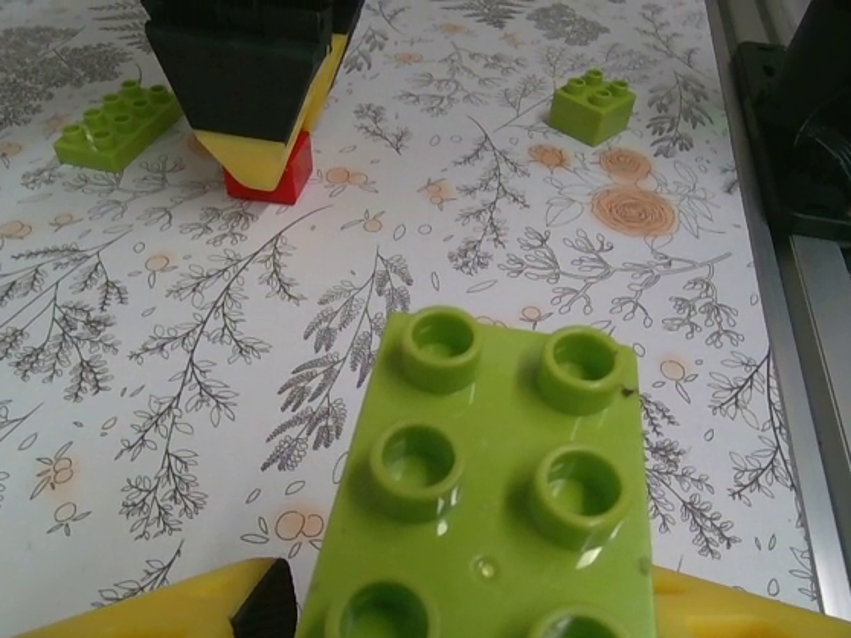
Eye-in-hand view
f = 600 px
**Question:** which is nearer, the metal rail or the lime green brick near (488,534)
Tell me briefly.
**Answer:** The lime green brick is closer.

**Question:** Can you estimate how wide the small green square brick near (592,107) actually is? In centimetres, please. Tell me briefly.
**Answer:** Around 4.3 cm across.

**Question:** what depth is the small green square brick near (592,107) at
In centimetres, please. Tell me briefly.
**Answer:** Roughly 30.0 cm from the viewpoint.

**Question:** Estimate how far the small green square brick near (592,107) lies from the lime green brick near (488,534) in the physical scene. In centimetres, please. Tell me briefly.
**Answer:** About 29.1 cm, straight-line.

